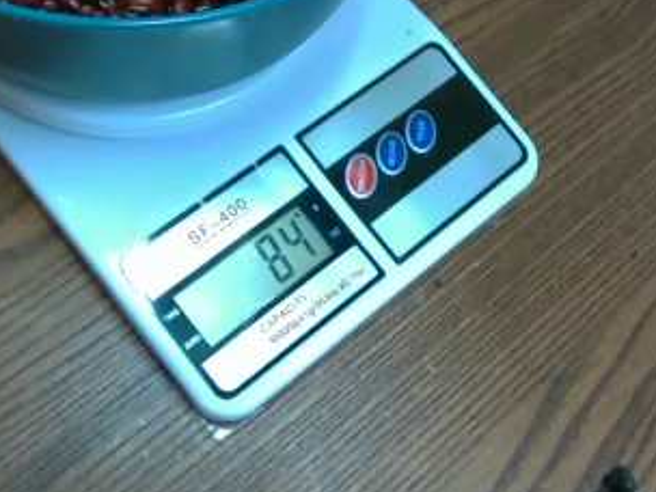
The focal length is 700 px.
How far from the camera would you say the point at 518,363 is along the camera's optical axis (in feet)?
0.81

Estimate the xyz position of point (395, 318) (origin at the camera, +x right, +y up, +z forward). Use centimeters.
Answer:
(2.3, -2.5, 24.5)

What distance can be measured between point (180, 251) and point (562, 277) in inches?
5.44

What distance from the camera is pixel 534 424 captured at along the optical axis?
0.24 meters

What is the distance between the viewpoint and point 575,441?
241 mm

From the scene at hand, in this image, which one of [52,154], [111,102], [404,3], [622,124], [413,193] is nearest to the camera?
[111,102]

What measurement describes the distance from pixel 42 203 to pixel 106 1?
6.6cm

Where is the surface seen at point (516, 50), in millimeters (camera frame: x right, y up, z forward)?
(76, 79, 296)

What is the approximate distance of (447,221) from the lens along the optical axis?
0.805 ft

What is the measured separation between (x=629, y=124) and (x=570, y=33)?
0.149 feet

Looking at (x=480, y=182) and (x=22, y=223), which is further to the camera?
(x=480, y=182)

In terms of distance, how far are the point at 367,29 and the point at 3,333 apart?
6.47 inches

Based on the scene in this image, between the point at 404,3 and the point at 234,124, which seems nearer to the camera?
the point at 234,124

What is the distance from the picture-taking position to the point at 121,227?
217mm

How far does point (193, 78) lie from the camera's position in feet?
0.62

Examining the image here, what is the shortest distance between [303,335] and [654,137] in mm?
170

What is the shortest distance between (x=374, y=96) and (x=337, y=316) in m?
0.08

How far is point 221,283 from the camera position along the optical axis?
21.9cm

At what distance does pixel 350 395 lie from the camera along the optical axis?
9.13 inches

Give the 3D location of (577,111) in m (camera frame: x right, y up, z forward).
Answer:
(0.098, 0.053, 0.291)

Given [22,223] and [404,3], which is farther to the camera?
[404,3]

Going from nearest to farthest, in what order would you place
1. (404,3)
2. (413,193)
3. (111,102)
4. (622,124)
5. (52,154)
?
(111,102) → (52,154) → (413,193) → (404,3) → (622,124)

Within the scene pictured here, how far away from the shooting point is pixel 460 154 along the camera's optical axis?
0.831 ft
